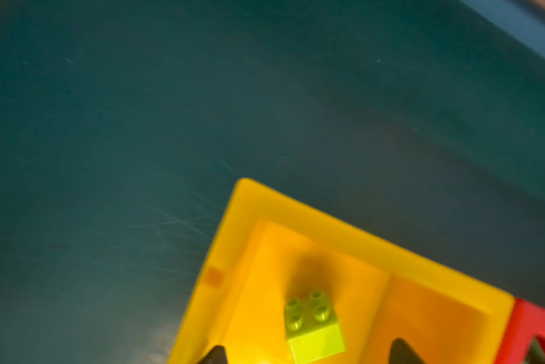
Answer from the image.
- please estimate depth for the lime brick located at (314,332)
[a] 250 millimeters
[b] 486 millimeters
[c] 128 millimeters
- c
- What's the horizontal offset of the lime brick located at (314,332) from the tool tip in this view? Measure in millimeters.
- Right by 5 millimeters.
